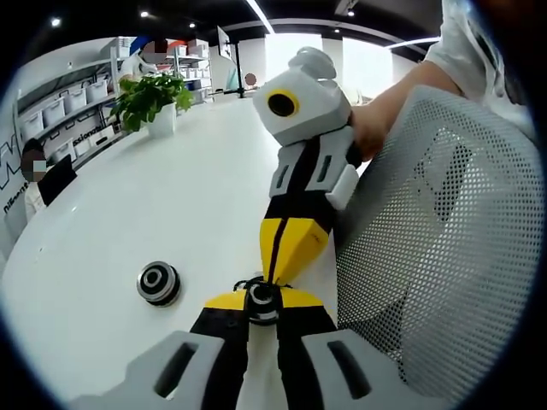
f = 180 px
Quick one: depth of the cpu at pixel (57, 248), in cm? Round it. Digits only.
Not found.
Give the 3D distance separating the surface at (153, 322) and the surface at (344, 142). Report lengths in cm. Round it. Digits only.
22
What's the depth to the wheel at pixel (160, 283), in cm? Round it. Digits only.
12
